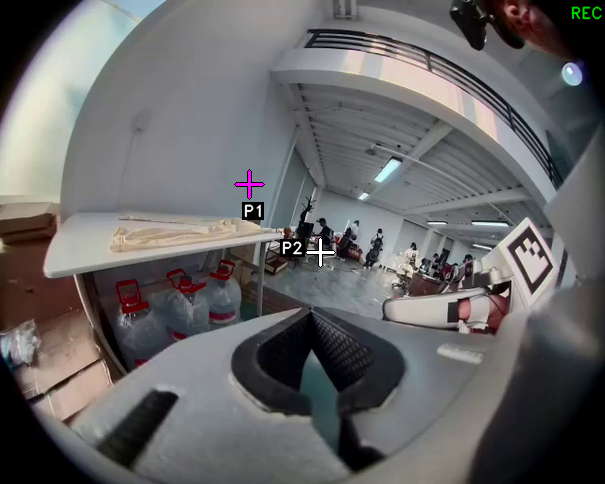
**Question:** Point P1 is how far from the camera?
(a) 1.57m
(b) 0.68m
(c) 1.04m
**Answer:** (a)

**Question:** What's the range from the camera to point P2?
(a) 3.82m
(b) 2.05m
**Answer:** (a)

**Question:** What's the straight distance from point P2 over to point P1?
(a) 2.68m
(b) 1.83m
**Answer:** (a)

